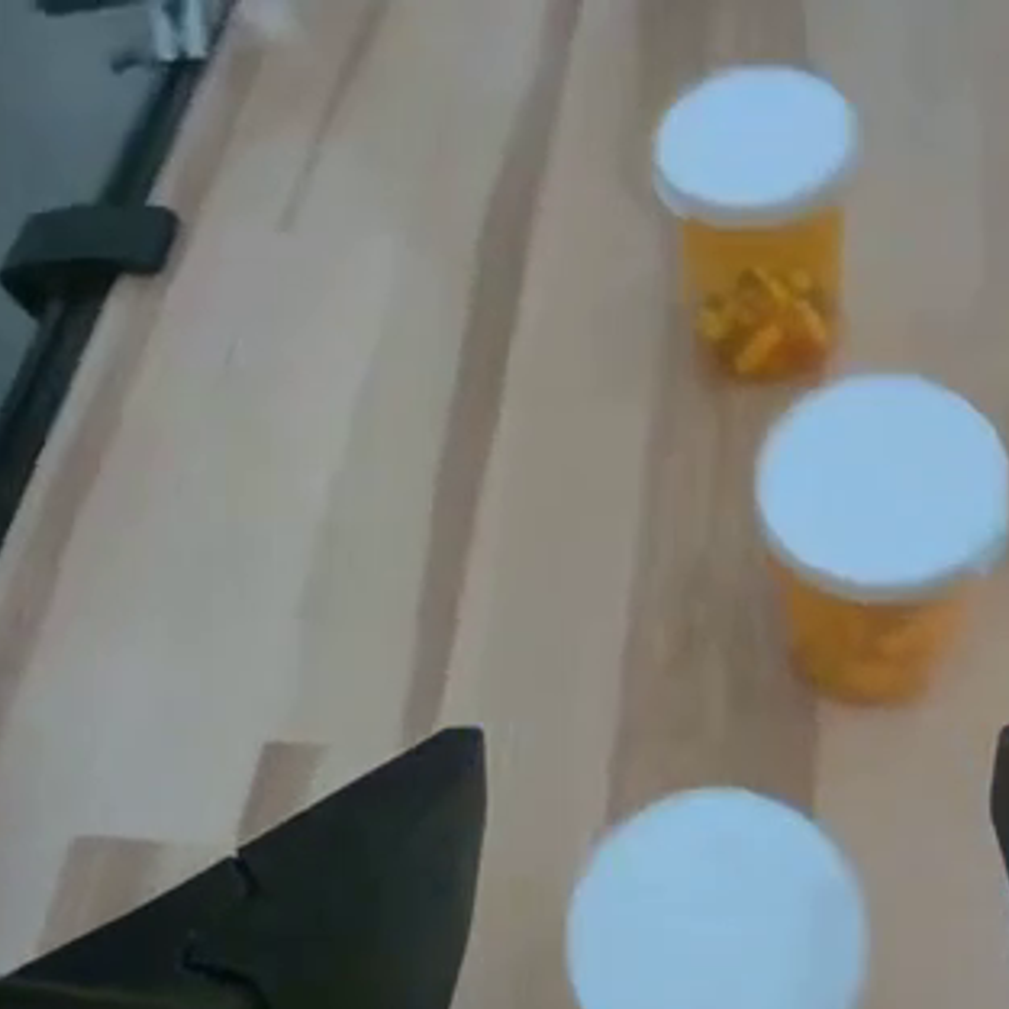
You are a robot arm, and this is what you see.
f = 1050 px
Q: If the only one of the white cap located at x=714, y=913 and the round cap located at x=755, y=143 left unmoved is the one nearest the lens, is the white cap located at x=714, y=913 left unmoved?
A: yes
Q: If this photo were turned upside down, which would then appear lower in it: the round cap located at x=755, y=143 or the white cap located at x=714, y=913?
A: the round cap
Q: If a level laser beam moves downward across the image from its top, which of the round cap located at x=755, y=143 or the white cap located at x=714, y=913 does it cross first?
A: the round cap
